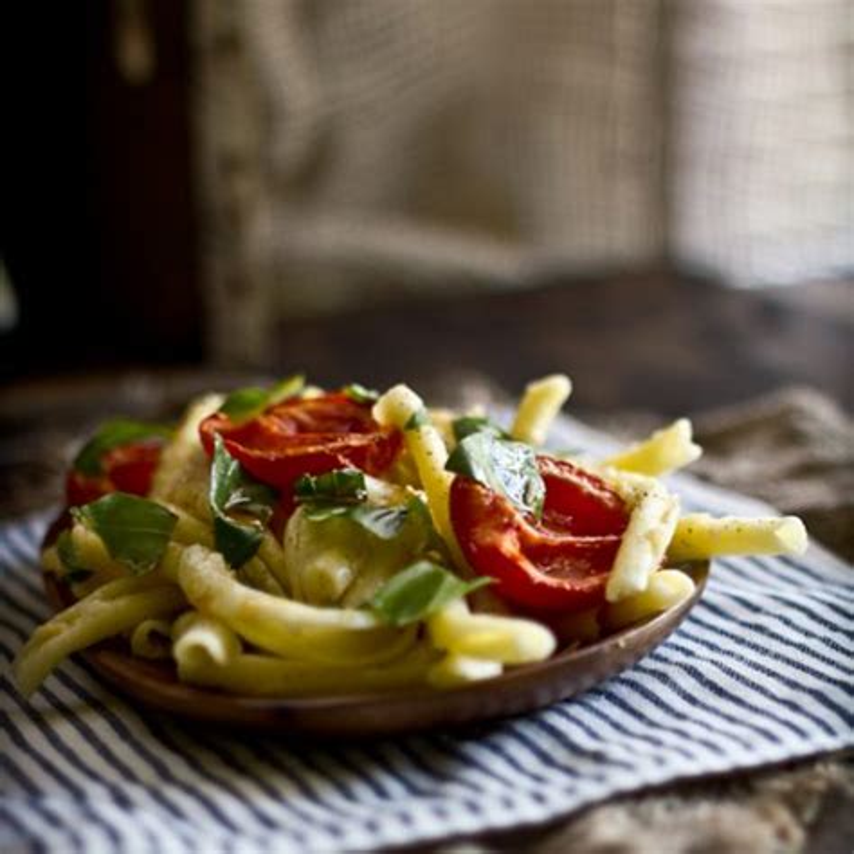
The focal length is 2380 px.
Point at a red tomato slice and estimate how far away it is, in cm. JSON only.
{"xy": [305, 438], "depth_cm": 63.5}
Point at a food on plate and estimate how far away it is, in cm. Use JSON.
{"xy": [366, 543], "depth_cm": 59.7}
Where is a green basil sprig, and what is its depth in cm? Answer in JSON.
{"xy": [236, 507], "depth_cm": 61.9}
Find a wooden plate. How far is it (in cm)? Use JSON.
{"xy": [395, 703], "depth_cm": 56.3}
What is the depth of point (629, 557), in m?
0.585
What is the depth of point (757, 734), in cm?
58.6
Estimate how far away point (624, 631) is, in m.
0.591
